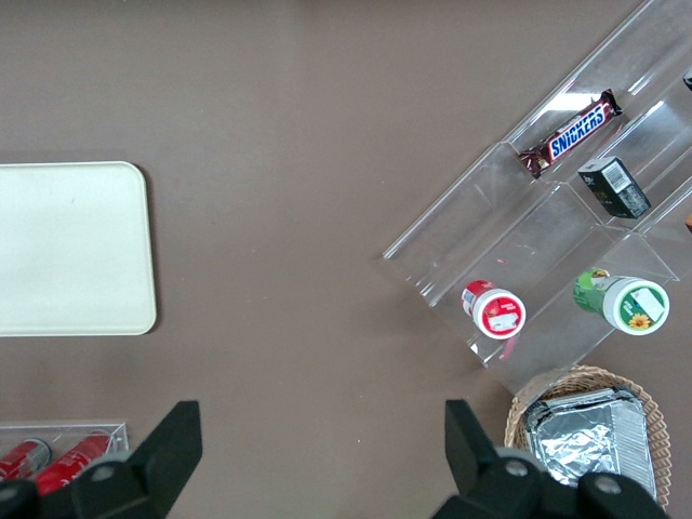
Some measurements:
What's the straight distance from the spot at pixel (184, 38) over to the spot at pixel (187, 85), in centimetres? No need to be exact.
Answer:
Looks like 6 centimetres.
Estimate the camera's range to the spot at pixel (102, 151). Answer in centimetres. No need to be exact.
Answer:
That's 61 centimetres.
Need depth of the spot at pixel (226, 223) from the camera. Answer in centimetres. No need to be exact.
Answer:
About 62 centimetres from the camera.
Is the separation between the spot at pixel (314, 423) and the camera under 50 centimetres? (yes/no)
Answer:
no
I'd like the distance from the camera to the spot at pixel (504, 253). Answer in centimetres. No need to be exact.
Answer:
Looks like 61 centimetres.
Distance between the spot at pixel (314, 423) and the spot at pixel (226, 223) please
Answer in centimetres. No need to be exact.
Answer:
Looks like 33 centimetres.
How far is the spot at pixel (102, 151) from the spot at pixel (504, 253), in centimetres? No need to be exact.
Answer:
Looks like 59 centimetres.
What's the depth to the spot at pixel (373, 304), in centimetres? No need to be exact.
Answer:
It's roughly 63 centimetres from the lens.
